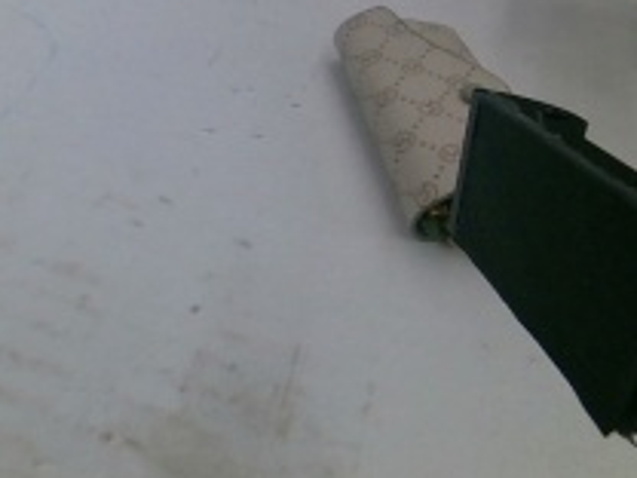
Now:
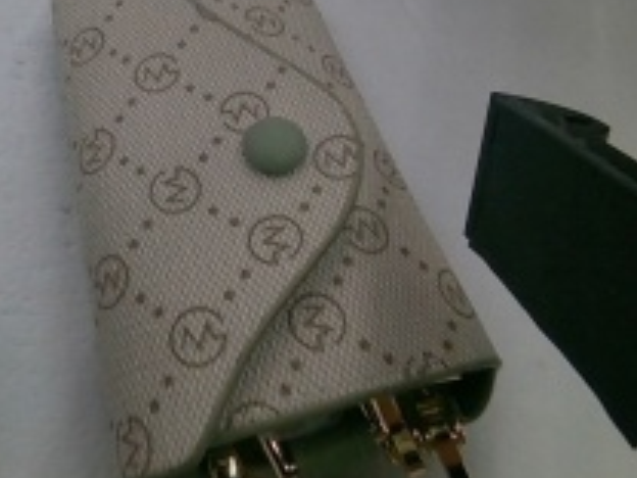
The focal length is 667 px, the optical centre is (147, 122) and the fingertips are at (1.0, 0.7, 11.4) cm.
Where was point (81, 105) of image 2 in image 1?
[373, 80]
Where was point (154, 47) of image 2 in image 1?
[409, 57]
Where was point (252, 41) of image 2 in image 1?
[458, 56]
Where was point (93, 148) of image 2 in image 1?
[385, 95]
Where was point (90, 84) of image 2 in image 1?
[377, 72]
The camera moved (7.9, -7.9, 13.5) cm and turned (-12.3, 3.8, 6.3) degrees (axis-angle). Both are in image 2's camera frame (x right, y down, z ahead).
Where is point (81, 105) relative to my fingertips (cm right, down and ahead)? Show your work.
In image 1: (373, 80)
Lens distortion: small
Corrected for the turn = (373, 80) rotated by (12.3, -3.8, -6.3) degrees = (319, -89)
Parallax in x = 319 - 81 = 238 px
Pixels from centre = 319 - 147 = 172 px
Depth = (focal length · move right - pixels from centre · move ahead) / parallax = (667 · 7.9 - 172 · 13.5) / 238 = (5269.3 - 2322) / 238 = 2947.3 / 238 = 12.4 cm
Right of the camera = (x - centre x) · depth / focal length = (81 - 147) · 12.4 / 667 = -1.2 cm
Down from the camera = (y - centre y) · depth / focal length = (105 - 122) · 12.4 / 667 = -0.3 cm
Offset = (right, down, depth) - fingertips = (-1.2, -0.3, 12.4) - (1.0, 0.7, 11.4) = (-2.2, -1.0, 1.0) cm
Would closing now pinch that exact spot? maybe
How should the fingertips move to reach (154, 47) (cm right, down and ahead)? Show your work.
In image 1: (409, 57)
Lens distortion: small
Corrected for the turn = (409, 57) rotated by (12.3, -3.8, -6.3) degrees = (354, -117)
Parallax in x = 354 - 154 = 200 px
Pixels from centre = 354 - 147 = 207 px
Depth = (focal length · move right - pixels from centre · move ahead) / parallax = (667 · 7.9 - 207 · 13.5) / 200 = (5269.3 - 2794.5) / 200 = 2474.8 / 200 = 12.4 cm
Right of the camera = (x - centre x) · depth / focal length = (154 - 147) · 12.4 / 667 = 0.1 cm
Down from the camera = (y - centre y) · depth / focal length = (47 - 122) · 12.4 / 667 = -1.4 cm
Offset = (right, down, depth) - fingertips = (0.1, -1.4, 12.4) - (1.0, 0.7, 11.4) = (-0.9, -2.1, 1.0) cm
Would closing now pinch that exact spot? no
